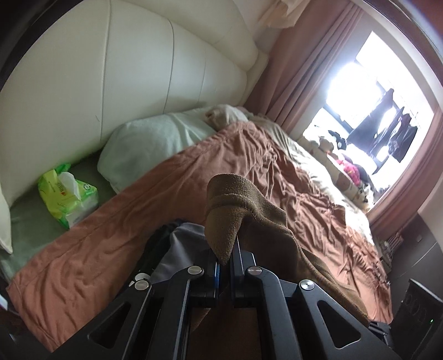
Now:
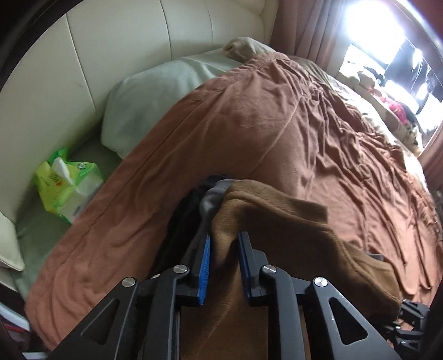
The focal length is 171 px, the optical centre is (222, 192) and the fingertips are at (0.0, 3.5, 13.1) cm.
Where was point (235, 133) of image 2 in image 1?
[198, 193]
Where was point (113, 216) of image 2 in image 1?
[106, 231]
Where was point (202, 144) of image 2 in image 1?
[176, 197]
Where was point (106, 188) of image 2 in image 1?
[103, 209]
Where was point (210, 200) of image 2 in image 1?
[176, 234]
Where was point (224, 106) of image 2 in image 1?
[194, 172]
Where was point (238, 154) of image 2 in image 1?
[197, 208]
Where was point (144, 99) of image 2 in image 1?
[140, 148]
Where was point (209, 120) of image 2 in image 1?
[183, 181]
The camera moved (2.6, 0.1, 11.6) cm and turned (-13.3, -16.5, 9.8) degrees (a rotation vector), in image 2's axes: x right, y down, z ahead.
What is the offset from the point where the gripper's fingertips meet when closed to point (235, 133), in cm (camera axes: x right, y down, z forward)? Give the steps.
Same point in image 1: (198, 193)
Lens distortion: too large to triangulate
Depth ≈ 21.1 cm
Right of the camera ≈ 1.7 cm
Down from the camera ≈ -7.5 cm
Offset = (right, down, depth) − fingertips = (1.7, -7.5, 21.1) − (0.0, 3.5, 13.1) = (1.7, -11.0, 8.0) cm
Would closing now pinch that exact spot? no
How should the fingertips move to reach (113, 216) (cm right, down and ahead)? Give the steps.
Same point in image 1: (106, 231)
Lens distortion: too large to triangulate
Depth ≈ 18.9 cm
Right of the camera ≈ -14.1 cm
Down from the camera ≈ 3.1 cm
Offset = (right, down, depth) − fingertips = (-14.1, 3.1, 18.9) − (0.0, 3.5, 13.1) = (-14.1, -0.4, 5.8) cm
Would closing now pinch that exact spot? no
